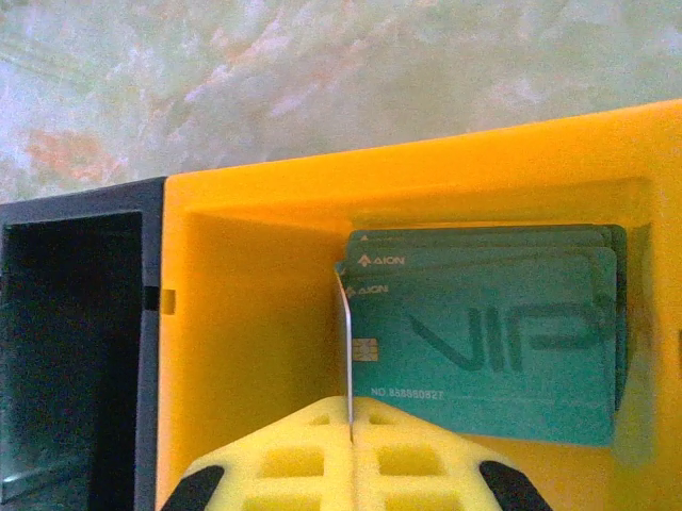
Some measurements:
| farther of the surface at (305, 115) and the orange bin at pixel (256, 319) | The surface at (305, 115) |
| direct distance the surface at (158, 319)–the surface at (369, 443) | 0.074 m |
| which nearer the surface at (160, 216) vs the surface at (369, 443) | The surface at (369, 443) |
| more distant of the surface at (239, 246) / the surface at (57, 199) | The surface at (57, 199) |
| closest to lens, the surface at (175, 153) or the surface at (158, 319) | The surface at (158, 319) |
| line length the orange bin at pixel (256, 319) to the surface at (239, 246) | 0.025 m |
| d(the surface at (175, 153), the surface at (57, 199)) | 0.098 m |
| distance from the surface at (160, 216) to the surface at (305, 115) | 0.097 m |
